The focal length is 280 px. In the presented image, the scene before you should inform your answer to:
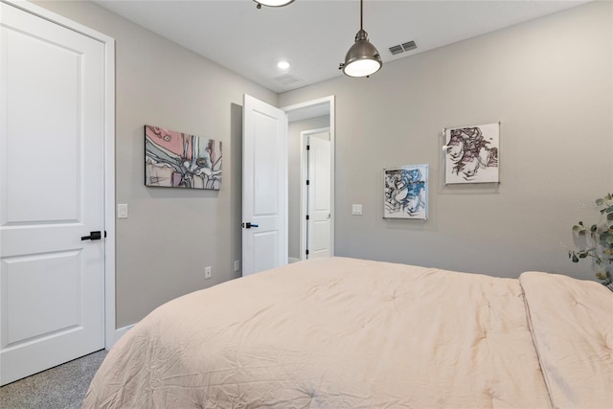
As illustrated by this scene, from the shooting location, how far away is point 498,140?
2.38 meters

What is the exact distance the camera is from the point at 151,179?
241 cm

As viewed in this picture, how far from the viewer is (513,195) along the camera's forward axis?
2.33m

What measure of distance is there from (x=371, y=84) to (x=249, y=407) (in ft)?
10.1

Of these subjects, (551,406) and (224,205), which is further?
(224,205)

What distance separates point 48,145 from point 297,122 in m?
3.56

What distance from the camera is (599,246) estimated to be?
6.72 ft

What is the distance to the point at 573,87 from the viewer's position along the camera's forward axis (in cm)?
213

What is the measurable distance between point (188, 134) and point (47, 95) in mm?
1024

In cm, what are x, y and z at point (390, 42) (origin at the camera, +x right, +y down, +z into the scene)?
(79, -153, 260)

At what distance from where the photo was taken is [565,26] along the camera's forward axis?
2152 mm

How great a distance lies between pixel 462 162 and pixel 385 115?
0.92m

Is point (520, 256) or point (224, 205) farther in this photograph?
point (224, 205)

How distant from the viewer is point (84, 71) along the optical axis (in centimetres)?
206

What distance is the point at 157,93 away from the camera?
2.50m

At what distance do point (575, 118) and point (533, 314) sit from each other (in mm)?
2013

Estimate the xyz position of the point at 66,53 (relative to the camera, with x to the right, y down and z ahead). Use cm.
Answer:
(-172, -109, 197)

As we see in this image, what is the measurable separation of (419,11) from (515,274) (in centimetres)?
229

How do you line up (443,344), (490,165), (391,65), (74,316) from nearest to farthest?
(443,344)
(74,316)
(490,165)
(391,65)

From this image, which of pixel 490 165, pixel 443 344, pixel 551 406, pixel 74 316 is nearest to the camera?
pixel 551 406

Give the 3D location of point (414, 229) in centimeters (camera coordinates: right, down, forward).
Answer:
(109, 25, 279)

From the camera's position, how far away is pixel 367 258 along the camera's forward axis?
304 cm
